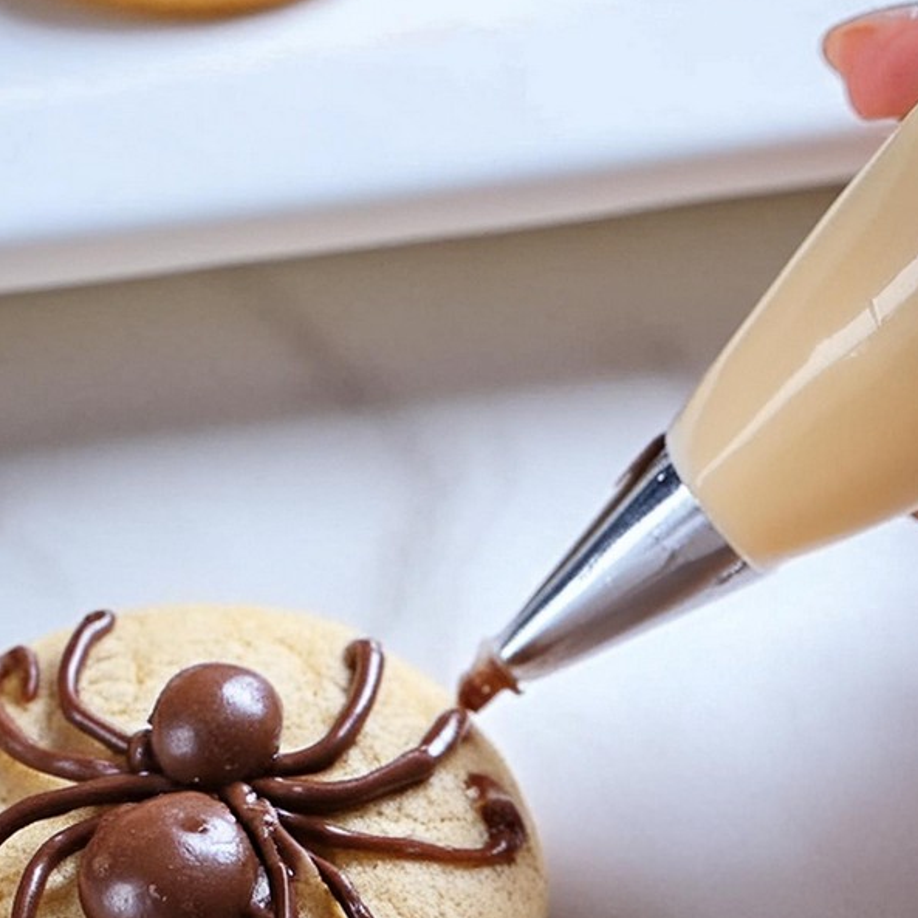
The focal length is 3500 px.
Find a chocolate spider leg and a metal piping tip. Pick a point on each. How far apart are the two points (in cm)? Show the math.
Chocolate spider leg: at (287, 917), depth ≈ 32.1 cm
Metal piping tip: at (612, 581), depth ≈ 33.3 cm
Gap in the image plane ≈ 4.4 cm
Depth gap = 33.3 - 32.1 = 1.2 cm
Total distance = √(gap in the image plane² + depth gap²) = √(4.4² + 1.2²) = 4.6 cm
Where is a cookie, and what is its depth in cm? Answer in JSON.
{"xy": [197, 894], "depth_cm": 31.7}
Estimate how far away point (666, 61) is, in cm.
40.1
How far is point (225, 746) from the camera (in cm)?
32.7
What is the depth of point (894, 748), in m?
0.362
